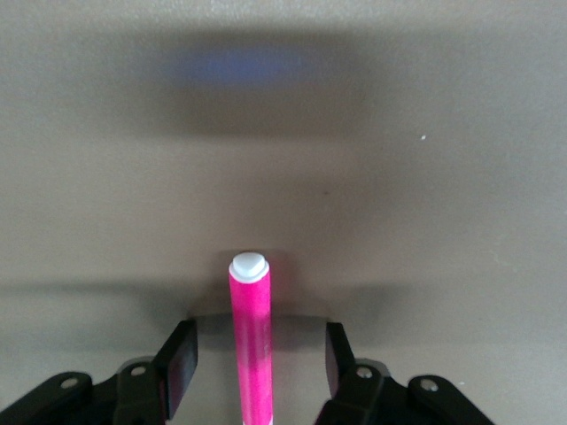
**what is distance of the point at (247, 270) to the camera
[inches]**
5.1 in or so.

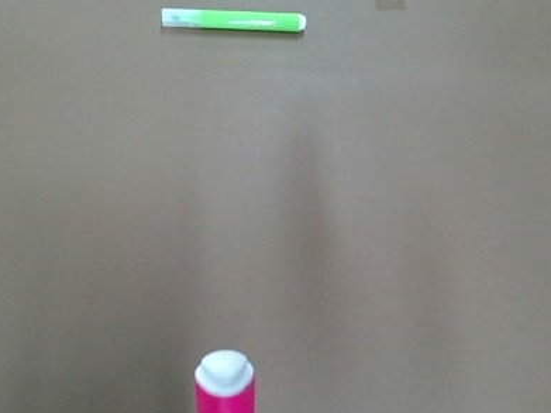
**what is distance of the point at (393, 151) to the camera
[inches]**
18.9 in or so.

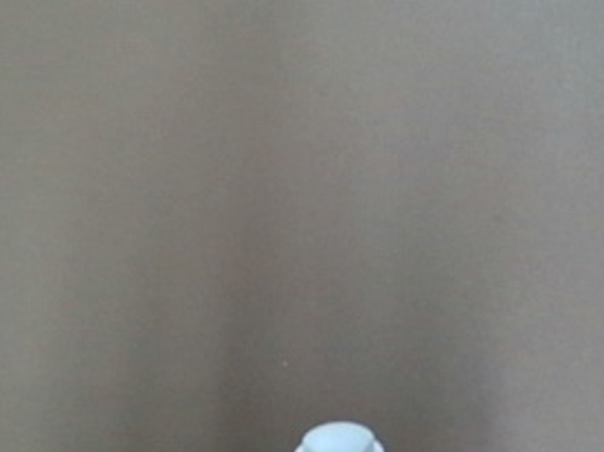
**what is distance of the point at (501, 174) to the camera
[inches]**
12.3 in or so.

